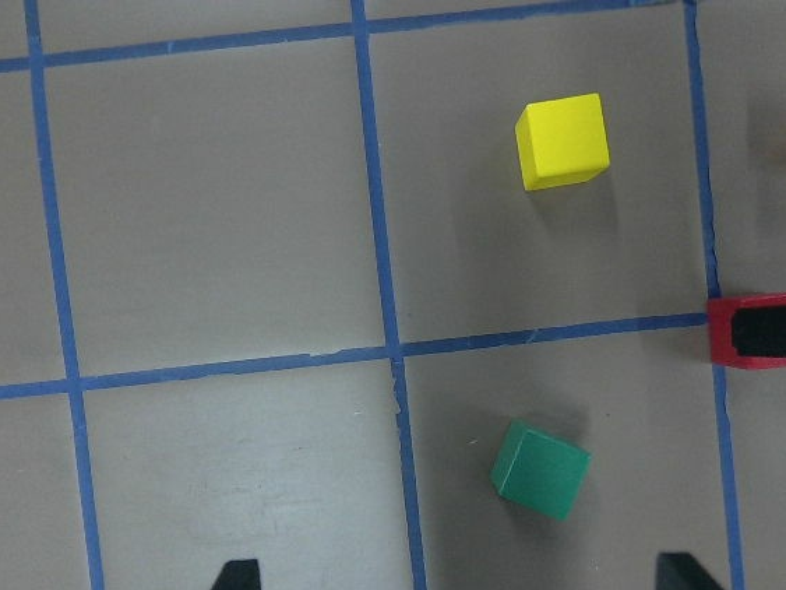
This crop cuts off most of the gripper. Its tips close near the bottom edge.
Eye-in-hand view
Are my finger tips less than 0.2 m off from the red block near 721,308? No
